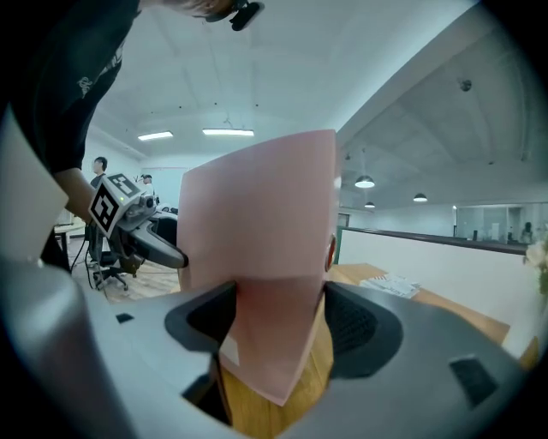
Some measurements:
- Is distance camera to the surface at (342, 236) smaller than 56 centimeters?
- No
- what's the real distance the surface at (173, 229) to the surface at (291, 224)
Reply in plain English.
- Looks like 24.6 centimeters.
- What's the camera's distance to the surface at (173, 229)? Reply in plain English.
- Somewhere near 20.5 centimeters.
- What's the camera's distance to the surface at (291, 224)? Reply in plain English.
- I'd say 7.9 centimeters.
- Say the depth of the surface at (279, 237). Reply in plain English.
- The depth is 8.3 centimeters.
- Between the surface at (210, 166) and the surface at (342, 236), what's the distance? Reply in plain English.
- About 122.6 centimeters.
